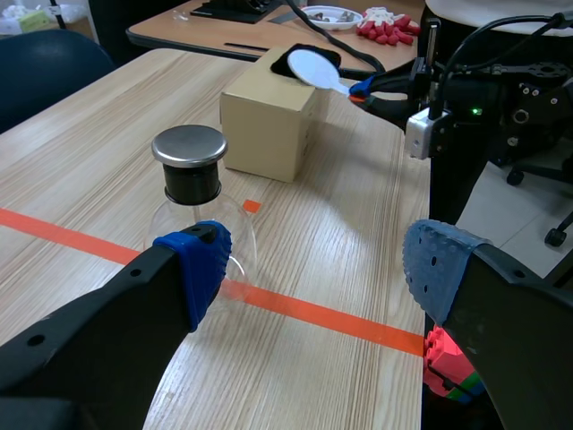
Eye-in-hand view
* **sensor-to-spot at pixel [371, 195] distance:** 44.3 centimeters
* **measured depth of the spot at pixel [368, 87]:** 40.8 centimeters
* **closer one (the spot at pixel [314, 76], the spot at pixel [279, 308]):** The spot at pixel [279, 308]
